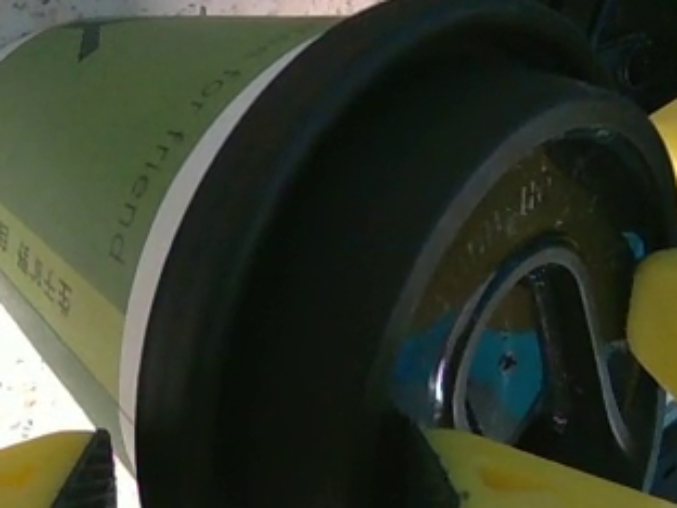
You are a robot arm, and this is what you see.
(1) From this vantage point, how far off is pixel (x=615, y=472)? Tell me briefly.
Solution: Estimated at 13.4 centimetres.
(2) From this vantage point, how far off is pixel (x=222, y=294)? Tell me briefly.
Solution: Estimated at 8.2 centimetres.
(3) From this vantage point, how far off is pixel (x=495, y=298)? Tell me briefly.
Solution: Estimated at 9.9 centimetres.
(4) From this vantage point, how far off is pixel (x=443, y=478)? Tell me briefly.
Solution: Estimated at 8.0 centimetres.
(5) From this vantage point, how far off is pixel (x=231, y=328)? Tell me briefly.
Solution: Estimated at 8.4 centimetres.
